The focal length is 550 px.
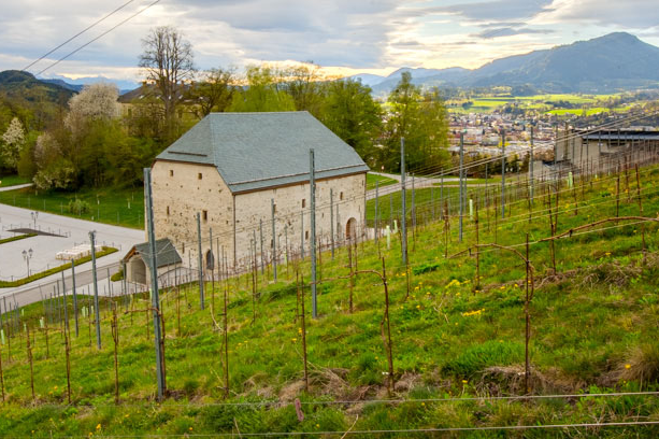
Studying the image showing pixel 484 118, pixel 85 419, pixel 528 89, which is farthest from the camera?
pixel 528 89

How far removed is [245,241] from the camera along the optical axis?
24389mm

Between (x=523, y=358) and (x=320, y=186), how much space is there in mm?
22092

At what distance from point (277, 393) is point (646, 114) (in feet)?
18.2

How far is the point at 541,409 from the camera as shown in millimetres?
4687

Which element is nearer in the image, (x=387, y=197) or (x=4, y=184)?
(x=387, y=197)

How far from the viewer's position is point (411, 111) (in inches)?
1798

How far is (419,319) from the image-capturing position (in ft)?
24.3

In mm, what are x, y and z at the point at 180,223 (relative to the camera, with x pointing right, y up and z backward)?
(-7354, -97, -25910)

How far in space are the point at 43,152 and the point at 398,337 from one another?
5262 centimetres

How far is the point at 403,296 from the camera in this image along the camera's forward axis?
871 cm

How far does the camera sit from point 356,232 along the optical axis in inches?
1146

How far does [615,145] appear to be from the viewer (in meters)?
25.4

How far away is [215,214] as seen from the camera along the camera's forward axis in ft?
79.8

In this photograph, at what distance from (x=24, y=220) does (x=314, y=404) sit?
4460 centimetres

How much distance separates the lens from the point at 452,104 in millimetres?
51922

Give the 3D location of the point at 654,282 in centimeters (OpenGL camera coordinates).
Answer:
(344, -61, -658)

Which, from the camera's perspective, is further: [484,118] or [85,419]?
[484,118]

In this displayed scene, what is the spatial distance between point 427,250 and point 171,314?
21.7ft

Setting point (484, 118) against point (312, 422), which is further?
point (484, 118)

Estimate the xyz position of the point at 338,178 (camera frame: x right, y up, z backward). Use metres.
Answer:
(0.24, 2.31, -28.95)

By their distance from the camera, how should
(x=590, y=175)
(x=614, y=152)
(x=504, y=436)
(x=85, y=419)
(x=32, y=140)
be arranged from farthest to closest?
(x=32, y=140) → (x=614, y=152) → (x=590, y=175) → (x=85, y=419) → (x=504, y=436)

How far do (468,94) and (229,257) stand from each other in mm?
38483
